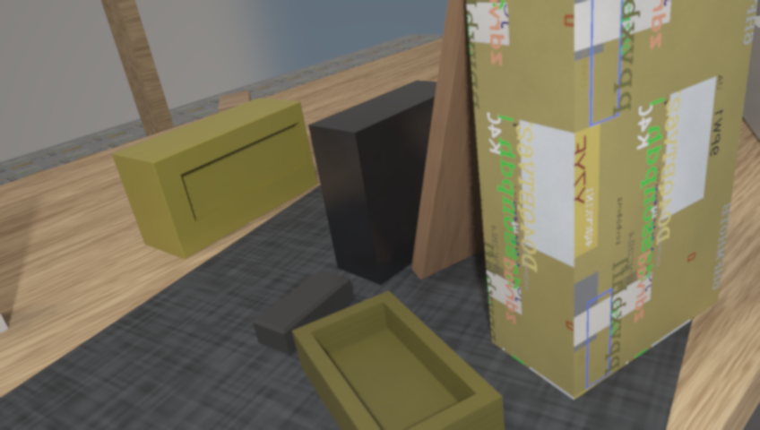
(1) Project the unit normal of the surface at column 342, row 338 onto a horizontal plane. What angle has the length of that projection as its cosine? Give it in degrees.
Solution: 0
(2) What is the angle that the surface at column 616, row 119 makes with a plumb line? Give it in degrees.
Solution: 0
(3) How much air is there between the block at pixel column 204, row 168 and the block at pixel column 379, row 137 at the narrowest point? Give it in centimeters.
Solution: 10.3
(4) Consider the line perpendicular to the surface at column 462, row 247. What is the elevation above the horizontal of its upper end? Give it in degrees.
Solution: 21
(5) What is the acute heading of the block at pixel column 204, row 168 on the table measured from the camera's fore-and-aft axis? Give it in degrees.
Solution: 42
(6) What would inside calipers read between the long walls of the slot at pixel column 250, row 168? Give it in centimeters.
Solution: 3.3
